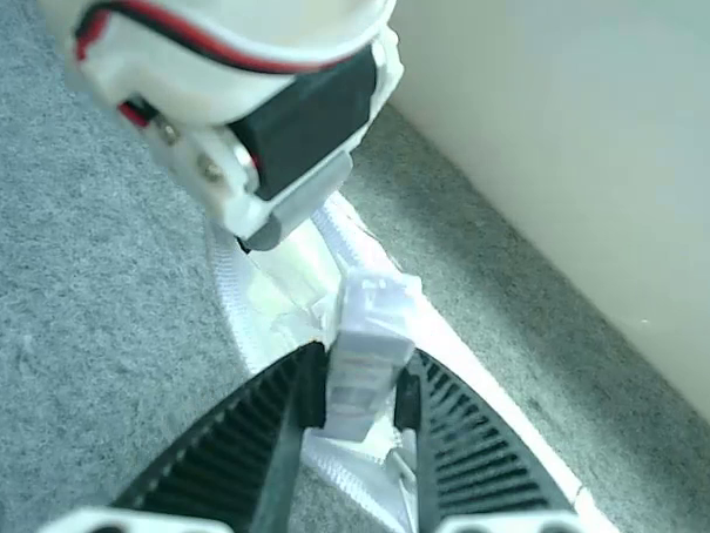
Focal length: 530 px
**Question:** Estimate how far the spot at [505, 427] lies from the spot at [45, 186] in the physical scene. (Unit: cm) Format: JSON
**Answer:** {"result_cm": 35.9}

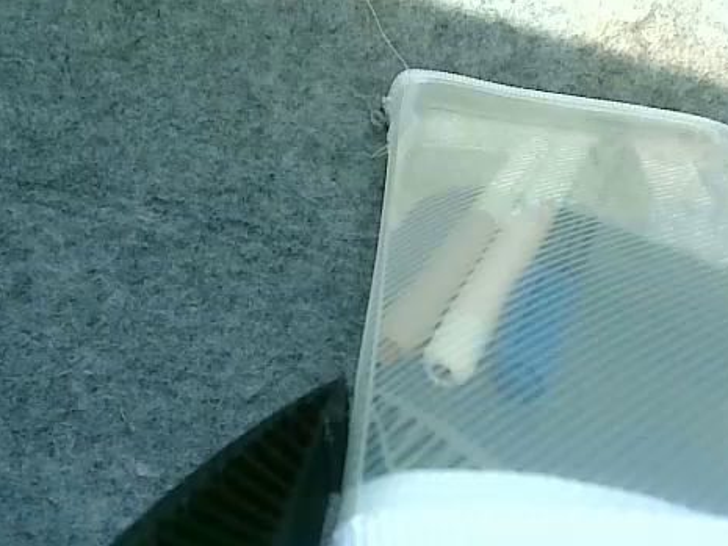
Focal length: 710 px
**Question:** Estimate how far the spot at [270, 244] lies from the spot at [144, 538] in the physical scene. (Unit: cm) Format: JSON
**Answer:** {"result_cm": 18.5}

